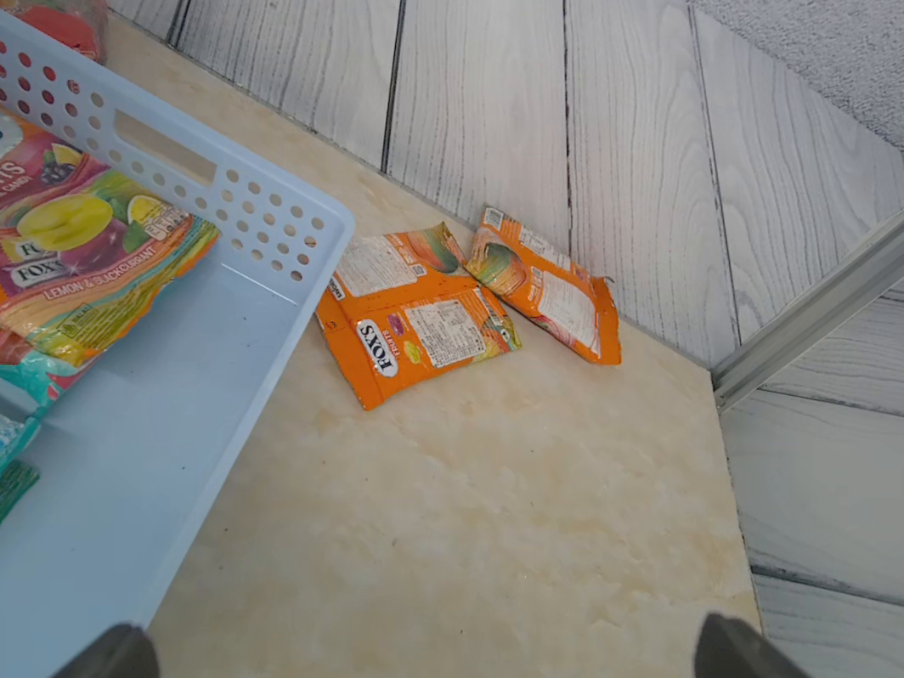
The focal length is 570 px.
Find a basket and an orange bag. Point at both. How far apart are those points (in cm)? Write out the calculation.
Basket: at (138, 444), depth: about 29.4 cm
Orange bag: at (409, 320), depth: about 43.0 cm
Difference in the image plane: about 14.6 cm
Depth difference = 43.0 - 29.4 = 13.6 cm
Straight-line distance = sqrt(difference in the image plane^2 + depth difference^2) = sqrt(14.6^2 + 13.6^2) = 20.0 cm
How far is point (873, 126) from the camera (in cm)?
47.9
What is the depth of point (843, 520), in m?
0.472
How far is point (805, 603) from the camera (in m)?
0.465
